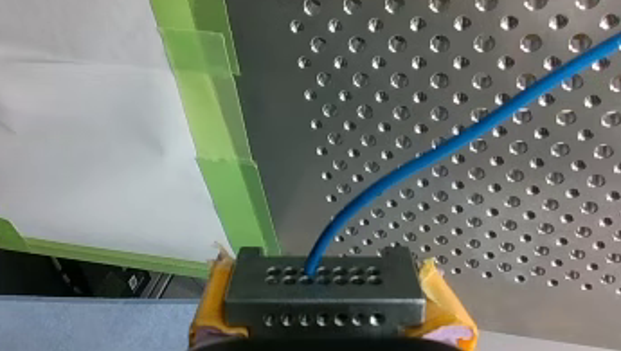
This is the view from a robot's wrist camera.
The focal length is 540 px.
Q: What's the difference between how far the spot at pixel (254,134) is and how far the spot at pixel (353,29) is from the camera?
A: The distance from the camera to the spot at pixel (254,134) exceeds that to the spot at pixel (353,29) by 68 millimeters.
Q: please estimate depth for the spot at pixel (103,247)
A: The distance between the lens and the spot at pixel (103,247) is 492 millimeters.
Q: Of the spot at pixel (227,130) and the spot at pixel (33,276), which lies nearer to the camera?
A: Of the spot at pixel (33,276) and the spot at pixel (227,130), the one nearer the lens is the spot at pixel (227,130).
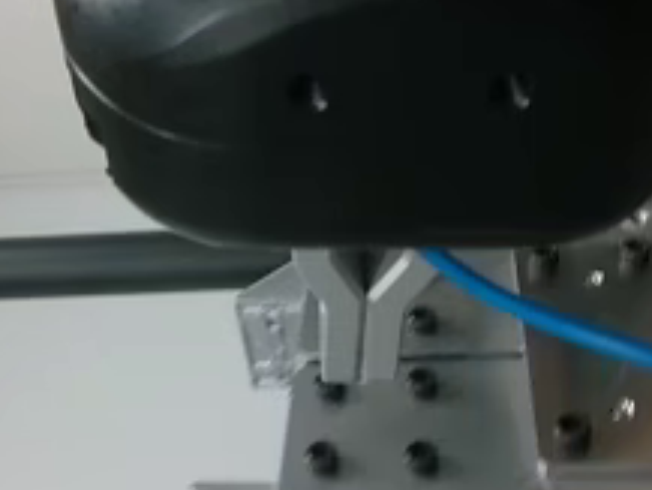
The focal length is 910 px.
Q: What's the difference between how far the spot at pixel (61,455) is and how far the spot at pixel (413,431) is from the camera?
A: The distance from the camera to the spot at pixel (61,455) exceeds that to the spot at pixel (413,431) by 901 millimeters.
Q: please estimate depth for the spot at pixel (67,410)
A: The distance between the lens and the spot at pixel (67,410) is 1239 millimeters.
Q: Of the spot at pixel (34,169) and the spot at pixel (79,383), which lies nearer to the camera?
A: Of the spot at pixel (79,383) and the spot at pixel (34,169), the one nearer the lens is the spot at pixel (79,383).
